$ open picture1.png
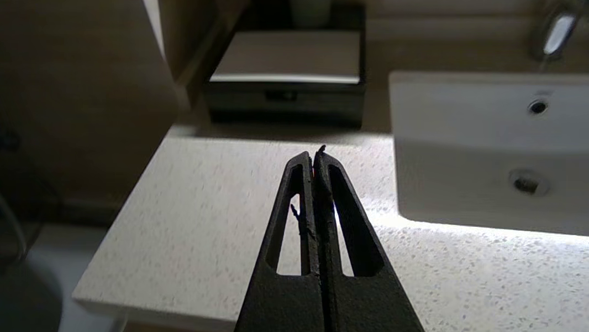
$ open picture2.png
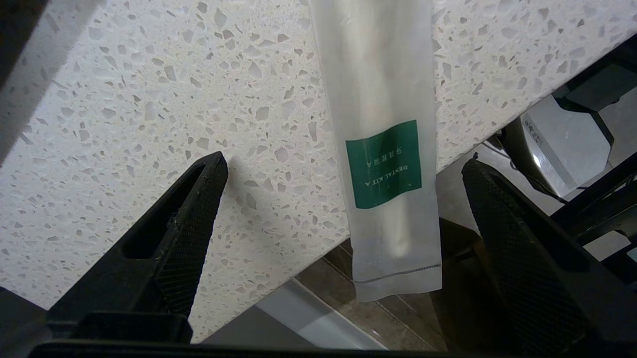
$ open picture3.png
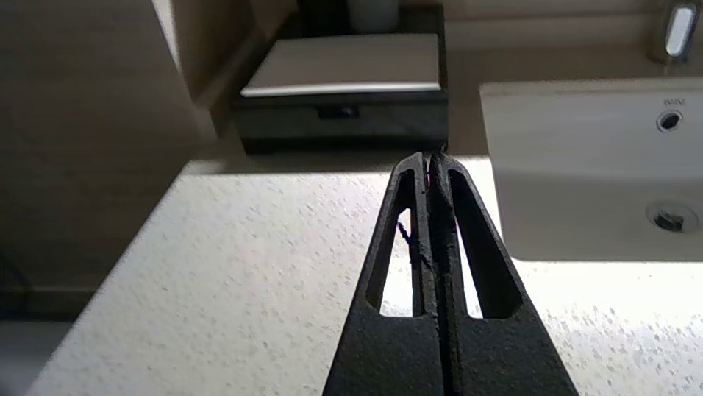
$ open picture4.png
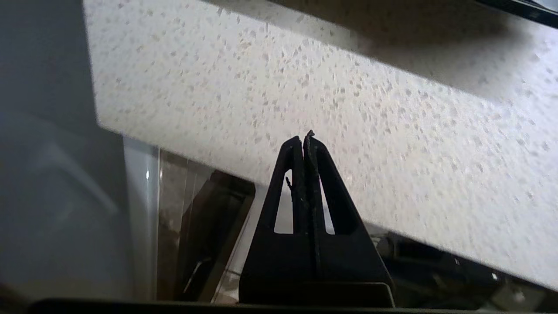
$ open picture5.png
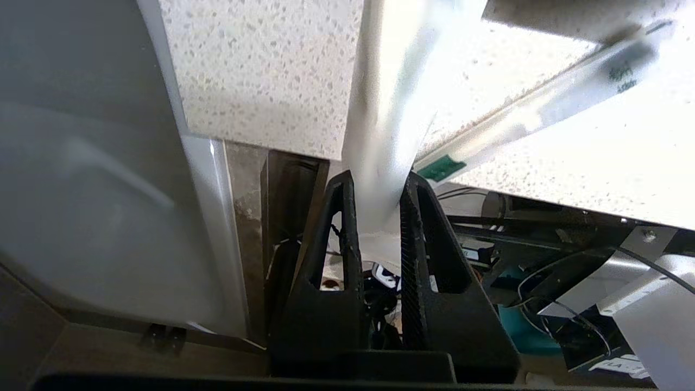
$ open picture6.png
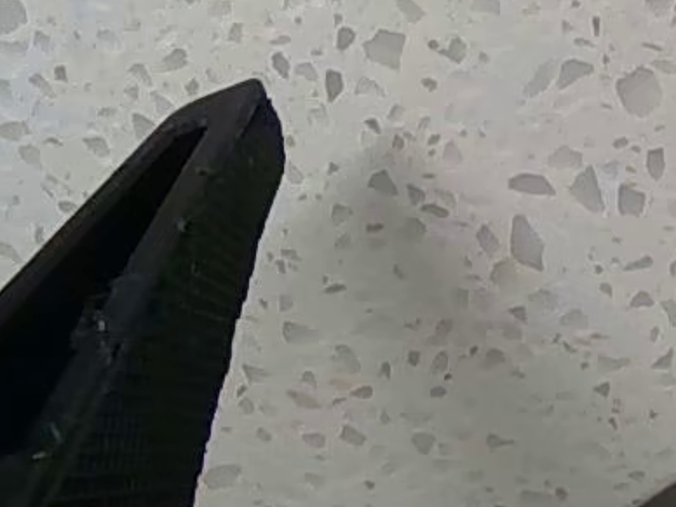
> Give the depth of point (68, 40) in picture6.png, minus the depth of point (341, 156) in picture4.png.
-6.5 centimeters
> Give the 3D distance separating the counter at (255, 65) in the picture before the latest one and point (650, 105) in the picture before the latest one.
about 24.6 centimeters
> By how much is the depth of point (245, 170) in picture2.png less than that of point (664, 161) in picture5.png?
11.8 centimeters
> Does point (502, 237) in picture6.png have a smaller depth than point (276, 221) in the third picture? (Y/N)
Y
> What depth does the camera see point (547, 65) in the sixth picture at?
about 13.5 centimeters
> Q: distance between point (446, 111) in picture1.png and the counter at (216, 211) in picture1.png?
about 40.7 centimeters
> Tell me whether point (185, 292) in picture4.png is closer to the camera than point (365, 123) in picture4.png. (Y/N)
N
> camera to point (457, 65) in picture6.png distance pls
about 13.8 centimeters
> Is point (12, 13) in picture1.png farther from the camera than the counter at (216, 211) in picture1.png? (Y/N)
Y
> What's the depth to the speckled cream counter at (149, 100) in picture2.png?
about 12.1 centimeters
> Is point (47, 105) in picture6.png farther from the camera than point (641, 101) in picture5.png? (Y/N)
N
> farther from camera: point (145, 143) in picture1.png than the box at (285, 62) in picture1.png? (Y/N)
Y
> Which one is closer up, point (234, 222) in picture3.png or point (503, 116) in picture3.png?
point (234, 222) in picture3.png
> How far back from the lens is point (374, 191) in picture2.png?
about 11.9 centimeters
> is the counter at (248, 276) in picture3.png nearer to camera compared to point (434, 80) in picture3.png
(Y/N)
Y
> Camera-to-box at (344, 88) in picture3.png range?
about 48.1 centimeters
